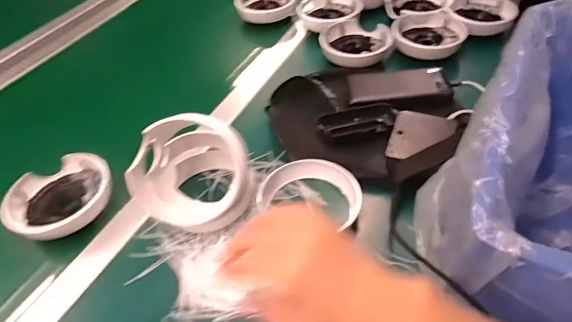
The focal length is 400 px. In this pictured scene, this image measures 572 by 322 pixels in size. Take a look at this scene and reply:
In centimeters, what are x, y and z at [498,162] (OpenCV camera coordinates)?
(18.8, 0.1, 34.2)

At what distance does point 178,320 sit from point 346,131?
1.028ft

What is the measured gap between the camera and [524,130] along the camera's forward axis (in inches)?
15.17

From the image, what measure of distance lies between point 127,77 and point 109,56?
0.077 metres

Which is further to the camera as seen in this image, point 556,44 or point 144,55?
point 144,55

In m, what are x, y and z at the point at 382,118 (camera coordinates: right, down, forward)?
(0.135, -0.059, 0.551)

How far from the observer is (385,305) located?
230 millimetres

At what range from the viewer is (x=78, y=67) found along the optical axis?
1129 mm

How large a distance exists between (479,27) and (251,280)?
59.7 centimetres

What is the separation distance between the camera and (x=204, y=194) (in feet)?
1.661

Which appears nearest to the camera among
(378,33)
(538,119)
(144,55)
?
(538,119)

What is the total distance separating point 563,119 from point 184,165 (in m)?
0.575

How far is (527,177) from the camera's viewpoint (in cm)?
38.5

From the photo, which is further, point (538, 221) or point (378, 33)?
point (378, 33)

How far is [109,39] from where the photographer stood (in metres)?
1.186

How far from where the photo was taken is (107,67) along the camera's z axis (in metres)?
1.192

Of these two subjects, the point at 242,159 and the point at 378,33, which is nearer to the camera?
the point at 242,159

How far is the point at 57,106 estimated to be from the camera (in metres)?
1.092

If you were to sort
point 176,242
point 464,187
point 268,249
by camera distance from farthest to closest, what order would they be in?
point 176,242 → point 464,187 → point 268,249

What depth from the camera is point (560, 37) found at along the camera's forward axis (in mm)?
522

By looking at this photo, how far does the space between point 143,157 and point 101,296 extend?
0.154 meters

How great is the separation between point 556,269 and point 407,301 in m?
0.139

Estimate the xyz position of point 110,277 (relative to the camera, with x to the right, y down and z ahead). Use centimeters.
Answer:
(-19.2, 12.7, 44.6)
